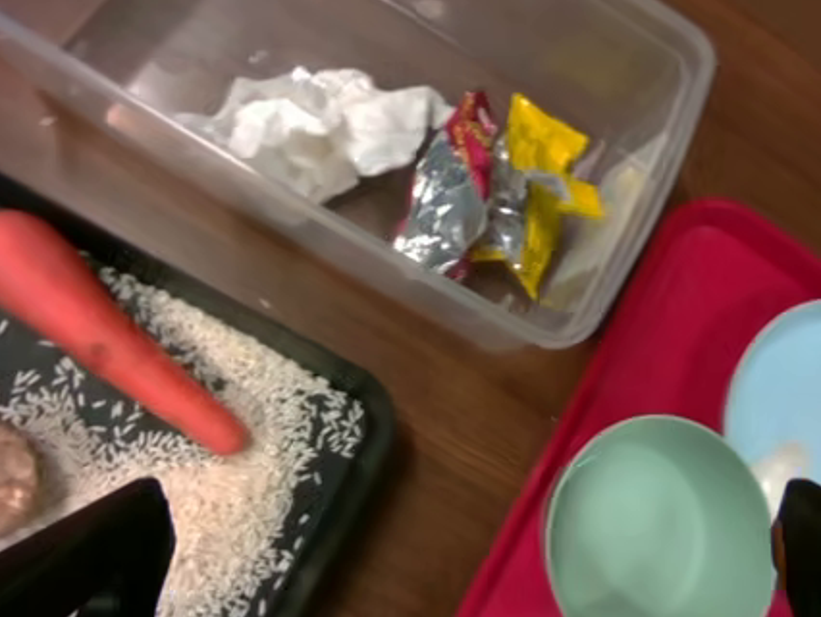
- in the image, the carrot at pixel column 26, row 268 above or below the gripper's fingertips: Above.
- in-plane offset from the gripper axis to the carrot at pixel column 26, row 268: Left 0.195 m; down 0.037 m.
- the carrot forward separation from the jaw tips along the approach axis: 0.173 m.
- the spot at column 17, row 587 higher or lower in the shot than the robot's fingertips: Lower.
